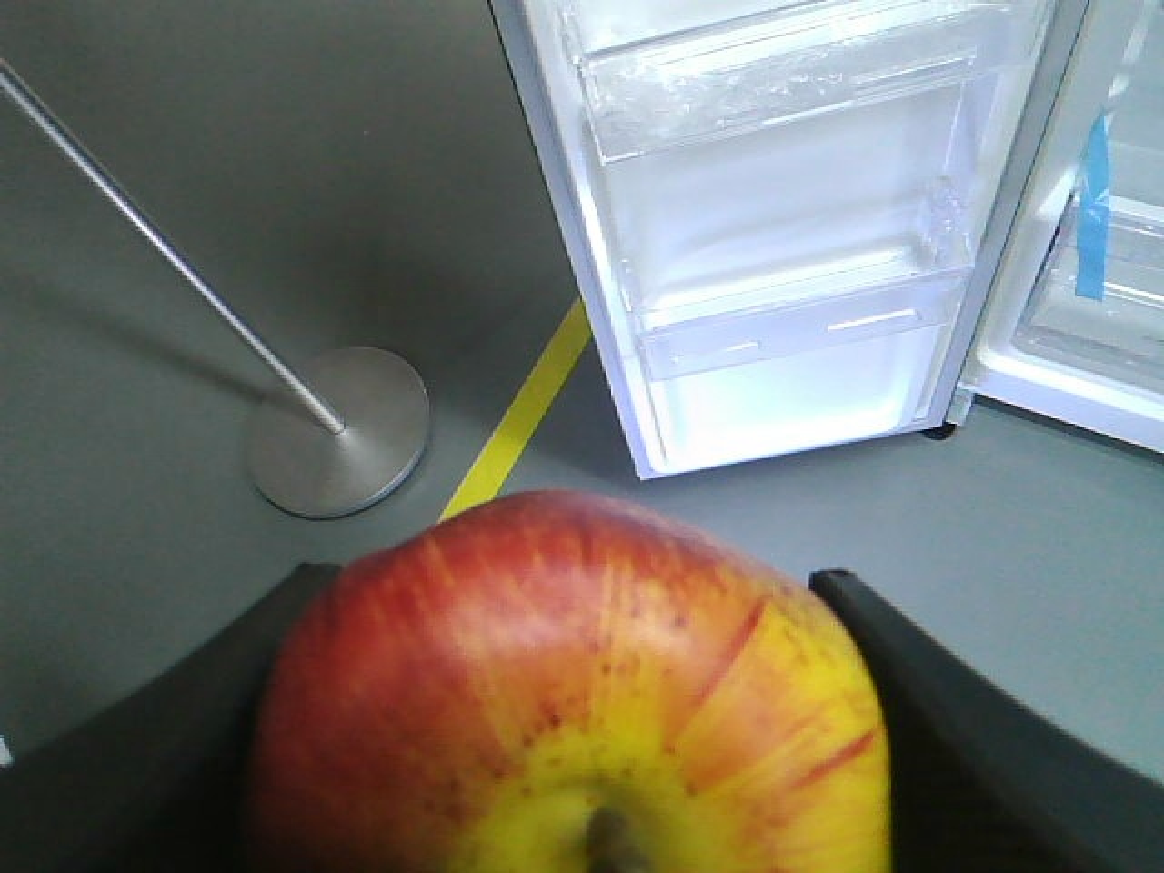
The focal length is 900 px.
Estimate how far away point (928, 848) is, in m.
0.084
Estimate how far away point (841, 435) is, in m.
1.070
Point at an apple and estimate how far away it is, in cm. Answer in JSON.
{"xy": [559, 682], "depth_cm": 8.4}
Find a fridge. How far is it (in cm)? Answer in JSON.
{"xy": [830, 208], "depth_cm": 74.5}
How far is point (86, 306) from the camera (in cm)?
160.0
